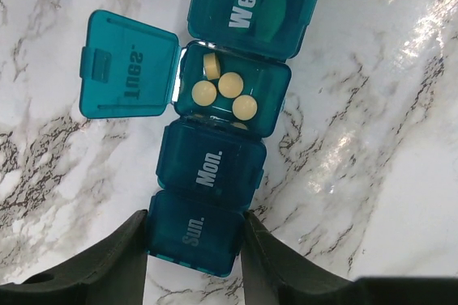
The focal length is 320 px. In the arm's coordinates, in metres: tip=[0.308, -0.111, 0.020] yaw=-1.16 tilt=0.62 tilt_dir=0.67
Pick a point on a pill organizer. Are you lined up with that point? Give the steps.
Pill organizer: pixel (136, 69)
Going straight down, the gripper lands at: (196, 219)
Offset right in the image ≈ -0.008 m
Offset up in the image ≈ 0.065 m
Image right, in the arm's axes = (cos(yaw), sin(yaw)) = (cos(-1.16), sin(-1.16)) = (0.399, -0.917)
Image up, in the arm's axes = (-sin(yaw), cos(yaw)) = (0.917, 0.399)
Move = offset right · image right + offset up · image up = -0.008 · (0.399, -0.917) + 0.065 · (0.917, 0.399) = (0.056, 0.033) m
Target = tip + move = (0.308, -0.111) + (0.056, 0.033) = (0.364, -0.078) m
Distance to move = √(0.056² + 0.033²) = 0.065 m
Lined up (within 0.02 m)? 0.065 ≥ 0.02, so no
